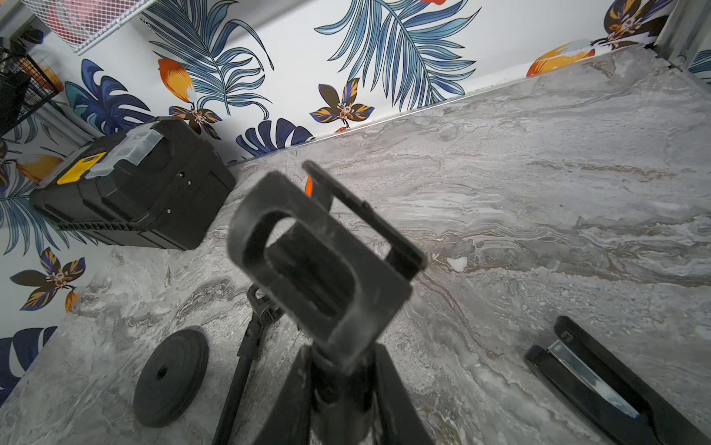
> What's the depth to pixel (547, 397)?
approximately 20.4 cm
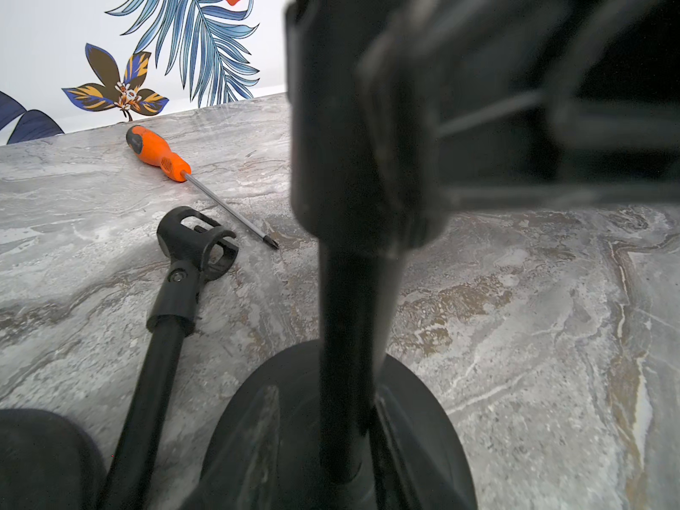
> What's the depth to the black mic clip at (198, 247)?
approximately 18.1 cm
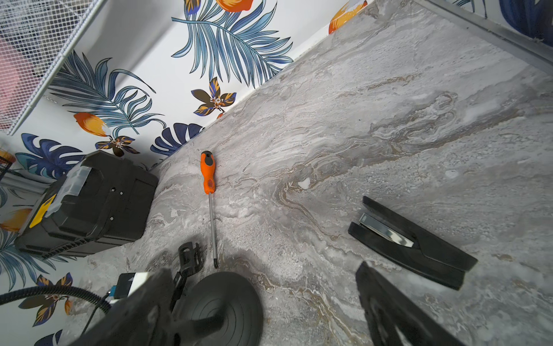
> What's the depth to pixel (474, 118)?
approximately 23.1 cm
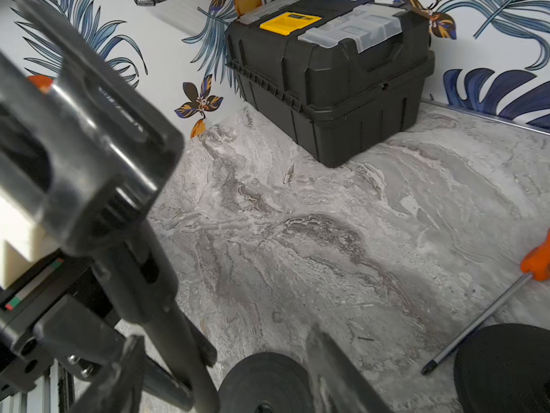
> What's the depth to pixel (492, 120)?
approximately 52.3 cm
